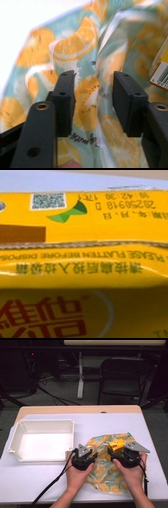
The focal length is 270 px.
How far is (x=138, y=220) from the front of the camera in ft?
0.23

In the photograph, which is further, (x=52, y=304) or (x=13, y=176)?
(x=13, y=176)

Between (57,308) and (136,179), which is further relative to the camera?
(136,179)

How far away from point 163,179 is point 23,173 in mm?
209

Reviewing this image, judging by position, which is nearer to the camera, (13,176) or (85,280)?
(85,280)

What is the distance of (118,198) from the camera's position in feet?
0.25

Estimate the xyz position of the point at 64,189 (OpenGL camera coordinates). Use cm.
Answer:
(-2.9, 9.0, -38.2)

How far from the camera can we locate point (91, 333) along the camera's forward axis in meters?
0.06

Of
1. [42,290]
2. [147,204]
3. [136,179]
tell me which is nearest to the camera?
[42,290]

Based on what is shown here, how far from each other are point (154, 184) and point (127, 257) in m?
0.35

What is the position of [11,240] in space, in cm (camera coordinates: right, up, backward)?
(-1.6, 0.3, -5.9)

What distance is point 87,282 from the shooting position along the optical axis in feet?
0.18

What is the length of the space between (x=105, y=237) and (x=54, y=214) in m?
0.01

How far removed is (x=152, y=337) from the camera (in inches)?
2.57

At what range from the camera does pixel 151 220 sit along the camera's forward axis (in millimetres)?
69

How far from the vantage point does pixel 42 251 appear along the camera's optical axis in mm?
58

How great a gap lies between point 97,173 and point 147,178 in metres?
0.07

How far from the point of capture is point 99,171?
432 millimetres

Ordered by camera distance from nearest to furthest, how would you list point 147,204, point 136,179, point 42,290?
1. point 42,290
2. point 147,204
3. point 136,179

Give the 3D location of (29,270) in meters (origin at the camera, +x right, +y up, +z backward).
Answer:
(-0.011, -0.003, -0.053)

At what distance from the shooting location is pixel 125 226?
0.07 m

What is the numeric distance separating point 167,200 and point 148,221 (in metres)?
0.01
